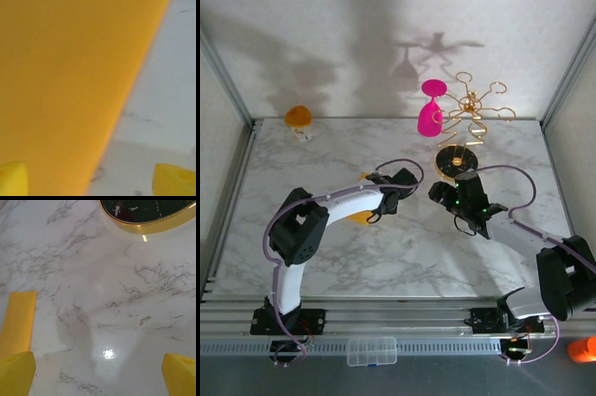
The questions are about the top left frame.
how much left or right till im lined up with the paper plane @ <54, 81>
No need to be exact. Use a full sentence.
The side offset from the fingertips to the paper plane @ <54, 81> works out to 2 centimetres left.
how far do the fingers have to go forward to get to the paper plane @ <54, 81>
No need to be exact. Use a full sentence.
The axial distance from the jaws to the paper plane @ <54, 81> is 5 centimetres.
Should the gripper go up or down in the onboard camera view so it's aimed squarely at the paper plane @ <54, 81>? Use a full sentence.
Pointing the TCP at the paper plane @ <54, 81> means moving it in the image up.
